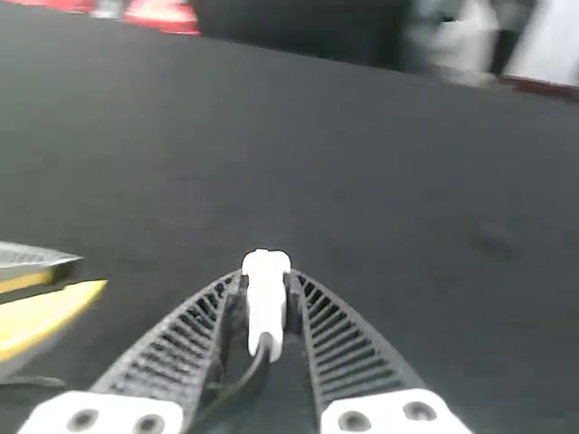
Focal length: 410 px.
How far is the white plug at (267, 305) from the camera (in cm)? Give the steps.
True size ~ 1.1 cm
Endpoints: (247, 303), (285, 307)
Size in pixels = sqrt((285 - 247)**2 + (307 - 303)**2) = 38 px
Depth = focal length * true size / size in pixels = 410 * 1.1 / 38 = 11.9 cm
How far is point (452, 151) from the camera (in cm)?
34.4
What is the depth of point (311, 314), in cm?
10.4
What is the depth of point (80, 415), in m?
0.072
